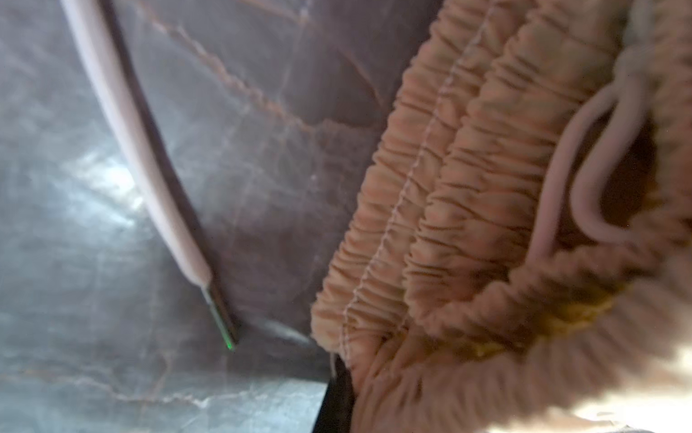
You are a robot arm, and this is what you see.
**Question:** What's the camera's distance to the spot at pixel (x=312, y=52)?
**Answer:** 6.2 cm.

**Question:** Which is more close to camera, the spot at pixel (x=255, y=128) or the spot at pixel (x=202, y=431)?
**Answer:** The spot at pixel (x=255, y=128).

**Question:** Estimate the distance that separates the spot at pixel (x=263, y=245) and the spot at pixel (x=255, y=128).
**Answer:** 2.6 cm.

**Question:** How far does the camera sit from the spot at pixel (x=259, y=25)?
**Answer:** 5.8 cm.

